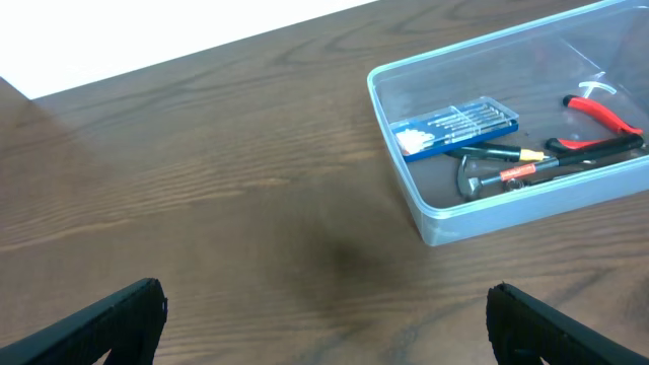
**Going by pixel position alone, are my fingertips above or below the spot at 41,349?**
In the photo, the fingertips are above the spot at 41,349.

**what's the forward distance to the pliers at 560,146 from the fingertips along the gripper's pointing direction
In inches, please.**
The pliers at 560,146 is 10.5 in ahead.

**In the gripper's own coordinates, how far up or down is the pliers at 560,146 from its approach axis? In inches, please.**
You'd move 1.9 in down.

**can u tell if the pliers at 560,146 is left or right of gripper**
Right, no doubt.

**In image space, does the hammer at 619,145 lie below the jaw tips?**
No.

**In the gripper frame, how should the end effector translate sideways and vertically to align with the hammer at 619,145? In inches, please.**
The gripper should go 11.9 in right and 1.6 in down.

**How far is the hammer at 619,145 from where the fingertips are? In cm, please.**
39.5 cm from the fingertips.

